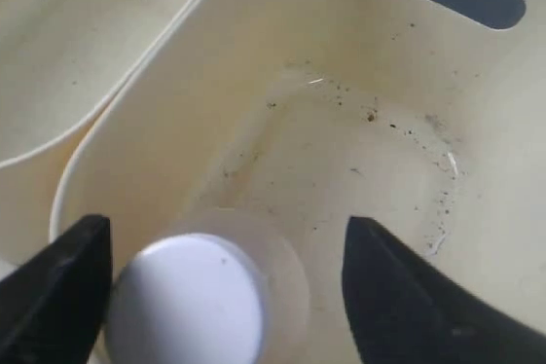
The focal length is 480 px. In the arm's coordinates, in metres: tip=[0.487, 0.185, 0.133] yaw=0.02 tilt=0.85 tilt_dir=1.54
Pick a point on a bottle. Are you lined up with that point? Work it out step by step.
Bottle: pixel (187, 302)
Spot straight below the gripper: (208, 318)
Offset right in the image: about -0.010 m
Offset up in the image: about -0.015 m (measured in the arm's xy plane; from this camera angle, the point appears above the landing spot)
Image right, in the arm's axes = (cos(yaw), sin(yaw)) = (cos(0.02), sin(0.02)) = (1.000, 0.020)
Image up, in the arm's axes = (-sin(yaw), cos(yaw)) = (-0.020, 1.000)
Move = offset right * image right + offset up * image up = -0.010 * (1.000, 0.020) + (-0.015) * (-0.020, 1.000) = (-0.010, -0.015) m
Goal = tip + move = (0.487, 0.185) + (-0.010, -0.015) = (0.477, 0.170) m
Length of the move = sqrt((-0.010)^2 + (-0.015)^2) = 0.018 m
Lined up (within 0.02 m)? 0.018 < 0.02, so yes
